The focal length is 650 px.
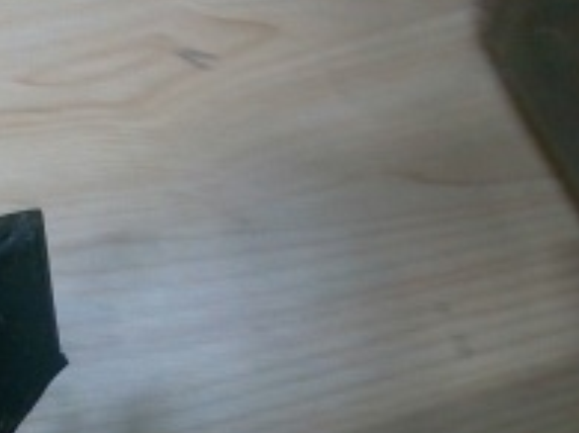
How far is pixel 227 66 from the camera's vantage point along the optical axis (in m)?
0.155

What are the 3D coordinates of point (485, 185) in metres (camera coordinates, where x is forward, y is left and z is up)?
(0.142, -0.044, 0.007)

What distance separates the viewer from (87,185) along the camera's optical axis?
13.8 centimetres

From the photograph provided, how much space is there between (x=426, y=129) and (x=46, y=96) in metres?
0.088

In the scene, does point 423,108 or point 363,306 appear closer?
point 363,306

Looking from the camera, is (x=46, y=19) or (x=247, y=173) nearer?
(x=247, y=173)

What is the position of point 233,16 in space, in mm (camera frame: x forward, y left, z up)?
(164, 14, 51)

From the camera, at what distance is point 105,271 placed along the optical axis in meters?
0.129

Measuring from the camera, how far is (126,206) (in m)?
0.136

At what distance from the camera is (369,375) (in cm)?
12.0

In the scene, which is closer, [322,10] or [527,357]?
[527,357]

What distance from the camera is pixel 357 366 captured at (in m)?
0.121

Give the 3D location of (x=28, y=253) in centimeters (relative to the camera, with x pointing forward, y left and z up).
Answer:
(8.2, 3.3, -0.5)

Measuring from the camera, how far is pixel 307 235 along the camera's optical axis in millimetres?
134

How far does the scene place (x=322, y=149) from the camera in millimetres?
145

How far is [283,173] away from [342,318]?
35mm

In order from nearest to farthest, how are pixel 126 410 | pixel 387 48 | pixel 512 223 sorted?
pixel 126 410
pixel 512 223
pixel 387 48

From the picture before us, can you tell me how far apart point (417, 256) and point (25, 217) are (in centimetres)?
7.8

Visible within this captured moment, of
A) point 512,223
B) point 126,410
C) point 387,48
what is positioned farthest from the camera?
point 387,48

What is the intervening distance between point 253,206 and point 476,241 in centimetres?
4.8

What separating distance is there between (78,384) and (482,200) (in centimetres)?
9.0

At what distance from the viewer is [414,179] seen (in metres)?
0.142

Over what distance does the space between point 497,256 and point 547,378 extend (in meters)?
0.026
